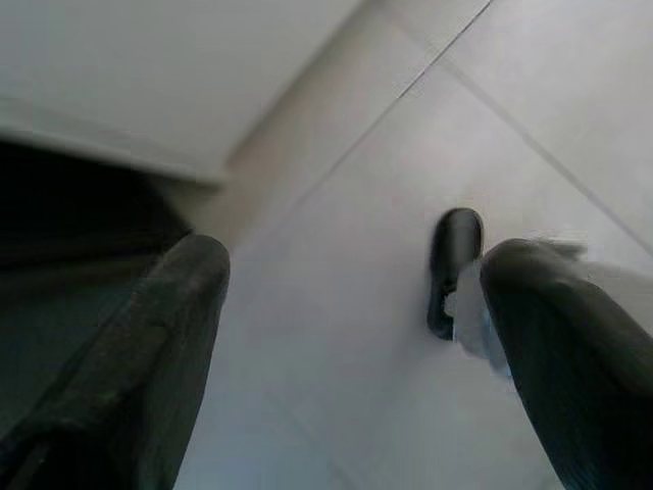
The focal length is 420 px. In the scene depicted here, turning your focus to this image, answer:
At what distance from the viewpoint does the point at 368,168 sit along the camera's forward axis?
2.055 ft

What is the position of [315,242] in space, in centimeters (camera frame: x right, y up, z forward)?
(-2.1, 0.2, 64.3)

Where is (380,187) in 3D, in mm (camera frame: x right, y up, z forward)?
(76, 85, 626)

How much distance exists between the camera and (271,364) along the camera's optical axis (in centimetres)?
66.3

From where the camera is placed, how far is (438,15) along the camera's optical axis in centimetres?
59.4

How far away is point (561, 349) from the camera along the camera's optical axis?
70 mm

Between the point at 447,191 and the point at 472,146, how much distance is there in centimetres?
7.4

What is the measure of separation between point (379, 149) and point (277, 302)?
0.283 m

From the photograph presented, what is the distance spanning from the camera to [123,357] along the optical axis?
0.058 meters

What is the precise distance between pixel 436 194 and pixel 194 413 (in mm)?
574

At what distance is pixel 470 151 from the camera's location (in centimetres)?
60.6

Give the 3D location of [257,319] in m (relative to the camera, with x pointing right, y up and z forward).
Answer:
(-0.114, -0.119, 0.662)

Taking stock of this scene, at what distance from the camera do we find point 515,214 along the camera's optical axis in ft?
1.989

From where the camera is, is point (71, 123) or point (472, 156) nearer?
point (71, 123)

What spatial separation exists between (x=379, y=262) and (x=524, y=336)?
55.1cm

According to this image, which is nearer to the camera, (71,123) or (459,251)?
(71,123)

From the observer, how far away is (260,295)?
0.659 meters

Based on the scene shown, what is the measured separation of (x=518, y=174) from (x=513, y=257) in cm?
56.6

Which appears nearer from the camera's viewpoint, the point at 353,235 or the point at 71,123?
the point at 71,123

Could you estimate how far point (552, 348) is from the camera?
0.073m

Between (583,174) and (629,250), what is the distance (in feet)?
0.414
